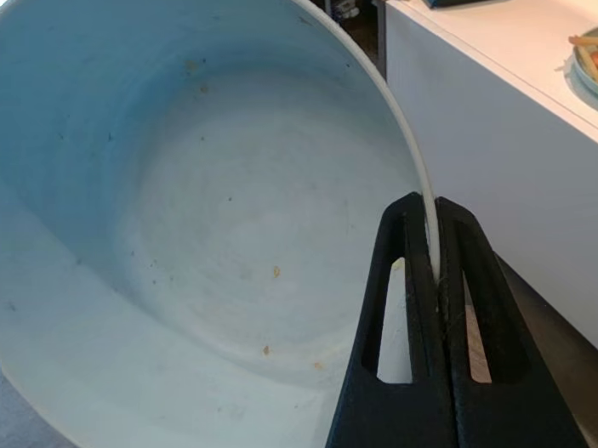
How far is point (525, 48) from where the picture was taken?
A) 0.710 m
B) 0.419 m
A)

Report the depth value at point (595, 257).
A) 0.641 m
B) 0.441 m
A)

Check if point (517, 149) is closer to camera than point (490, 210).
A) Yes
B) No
A)

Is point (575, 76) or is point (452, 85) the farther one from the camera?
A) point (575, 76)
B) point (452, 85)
B)

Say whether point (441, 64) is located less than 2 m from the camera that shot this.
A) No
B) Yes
B)

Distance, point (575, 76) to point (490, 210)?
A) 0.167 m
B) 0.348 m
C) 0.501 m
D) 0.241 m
D)

